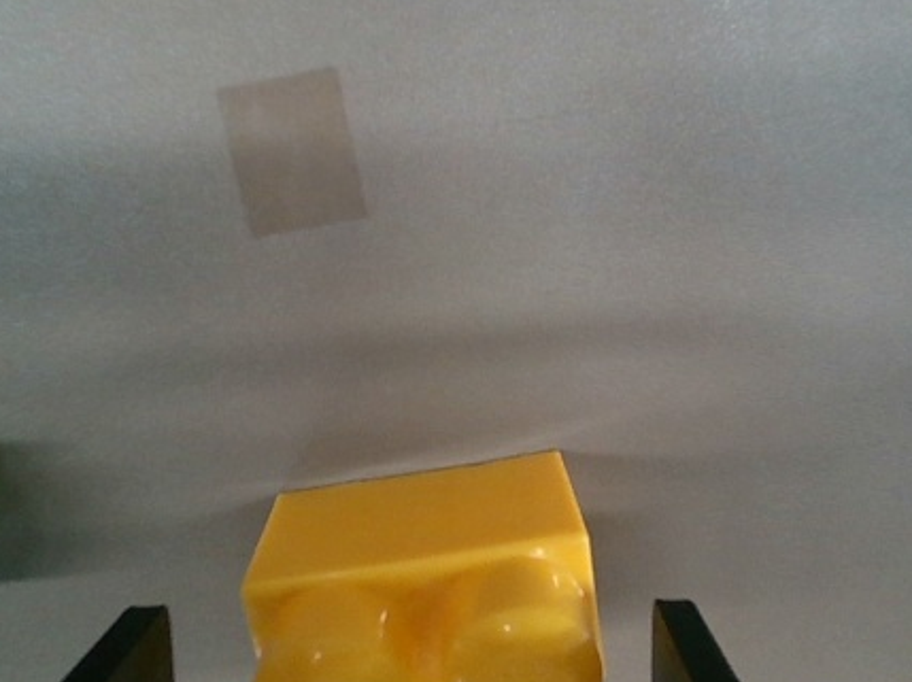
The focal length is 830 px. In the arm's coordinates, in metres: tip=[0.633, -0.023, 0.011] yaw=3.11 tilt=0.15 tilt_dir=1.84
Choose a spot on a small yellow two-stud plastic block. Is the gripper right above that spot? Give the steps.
Small yellow two-stud plastic block: at (426, 615)
Spot straight below the gripper: (416, 620)
Gap right in the picture ≈ 0.002 m
Gap up in the picture ≈ 0.009 m
Picture right, in the arm's axes = (cos(yaw), sin(yaw)) = (cos(3.11), sin(3.11)) = (-1.000, 0.032)
Picture up, in the arm's axes = (-sin(yaw), cos(yaw)) = (-0.032, -1.000)
Move = gap right × picture right + gap up × picture up = 0.002 × (-1.000, 0.032) + 0.009 × (-0.032, -1.000) = (-0.002, -0.009) m
New position = tip + move = (0.633, -0.023) + (-0.002, -0.009) = (0.631, -0.032) m
Length of the move = √((-0.002)² + (-0.009)²) = 0.009 m
Lined up (within 0.02 m)? 0.009 < 0.02, so yes
